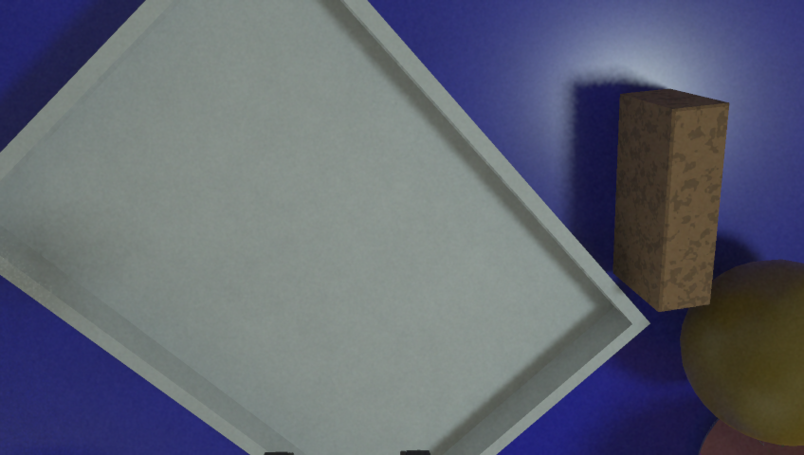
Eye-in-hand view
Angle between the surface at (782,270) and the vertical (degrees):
1
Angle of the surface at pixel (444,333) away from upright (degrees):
90
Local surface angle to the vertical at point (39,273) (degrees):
0
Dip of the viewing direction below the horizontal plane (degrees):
69
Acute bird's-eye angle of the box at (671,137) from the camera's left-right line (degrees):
86
